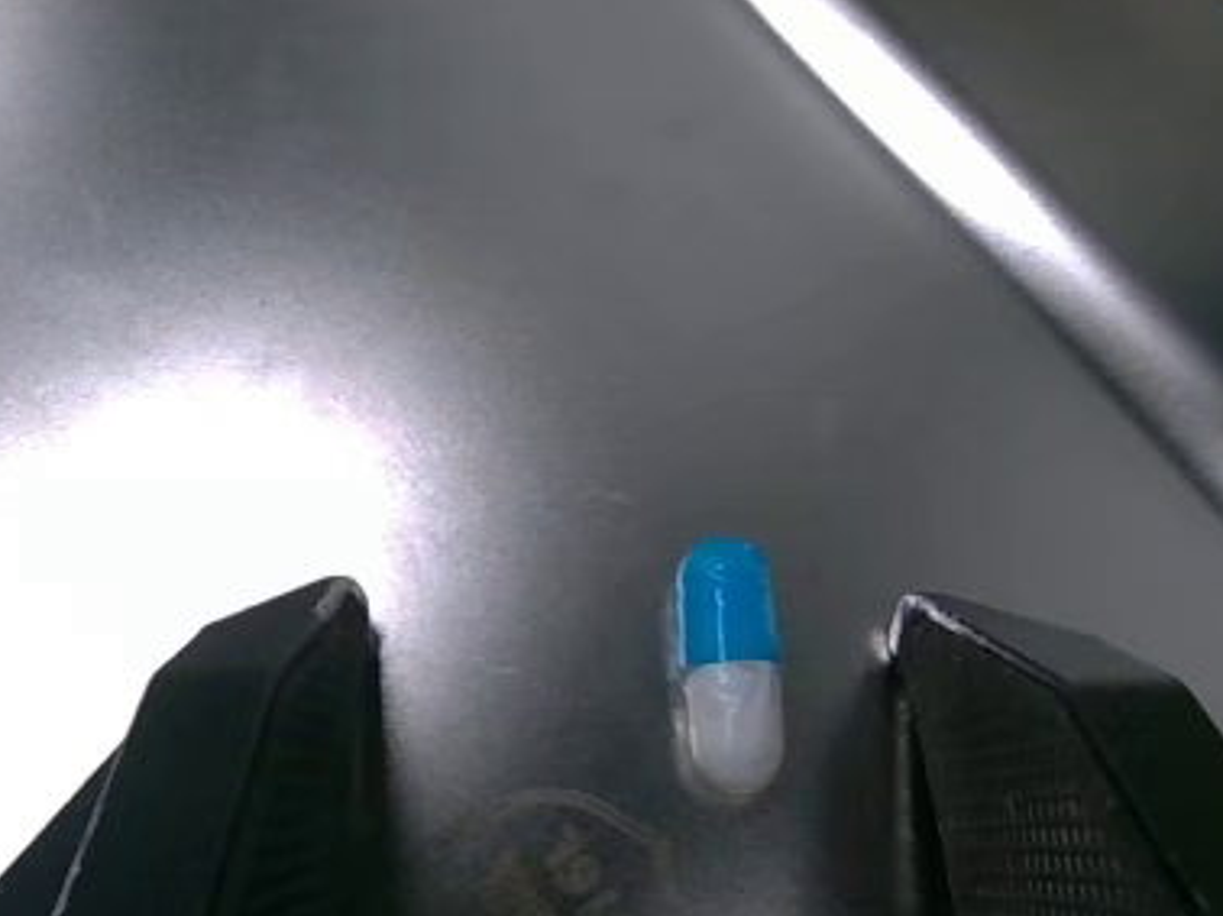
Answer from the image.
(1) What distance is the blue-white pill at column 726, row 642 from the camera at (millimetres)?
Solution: 101 millimetres.
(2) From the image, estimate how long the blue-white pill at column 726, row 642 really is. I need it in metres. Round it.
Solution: 0.02 metres.
